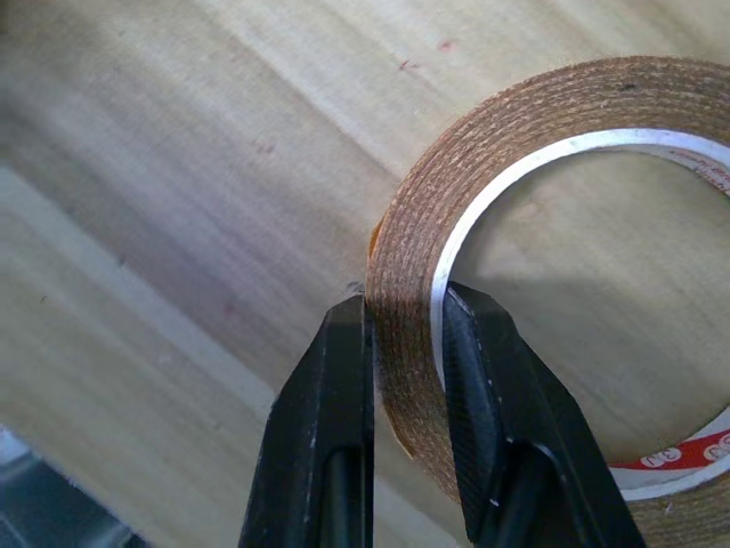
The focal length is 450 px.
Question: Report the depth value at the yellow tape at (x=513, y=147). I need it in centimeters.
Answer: 9 cm

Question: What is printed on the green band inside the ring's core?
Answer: The band is red, with white markings.

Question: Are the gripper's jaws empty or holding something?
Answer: Closed around something

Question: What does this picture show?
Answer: A black two-jawed gripper pinches one side of a roll of brown tape lying on a pale wooden surface.

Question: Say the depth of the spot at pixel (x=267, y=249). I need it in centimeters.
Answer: 11 cm

